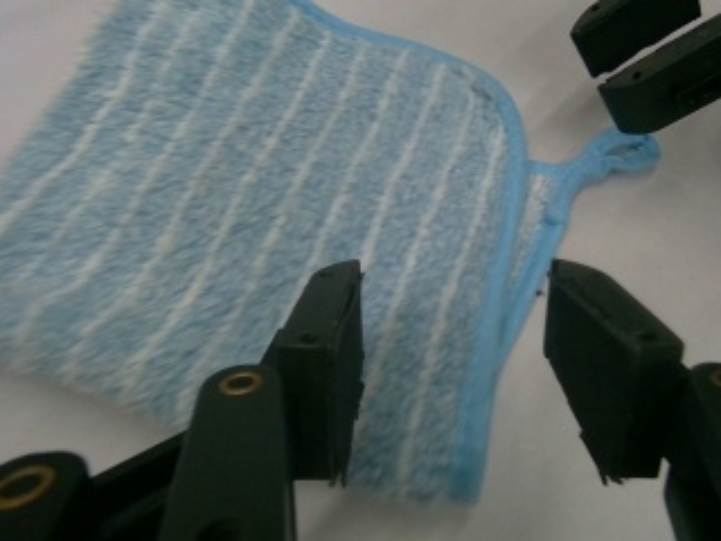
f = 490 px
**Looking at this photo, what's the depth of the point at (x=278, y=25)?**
8.4 inches

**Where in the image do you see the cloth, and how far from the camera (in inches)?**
(x=206, y=204), 6.7 inches

